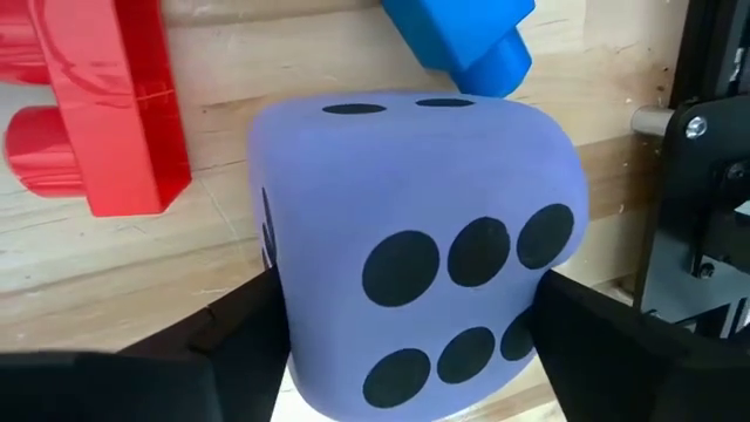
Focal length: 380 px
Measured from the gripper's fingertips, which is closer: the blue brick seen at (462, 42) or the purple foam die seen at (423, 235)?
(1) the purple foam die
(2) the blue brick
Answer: 1
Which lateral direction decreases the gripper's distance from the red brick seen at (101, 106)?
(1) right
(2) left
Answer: 2
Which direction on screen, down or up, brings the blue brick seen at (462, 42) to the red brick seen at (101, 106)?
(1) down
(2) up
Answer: 1
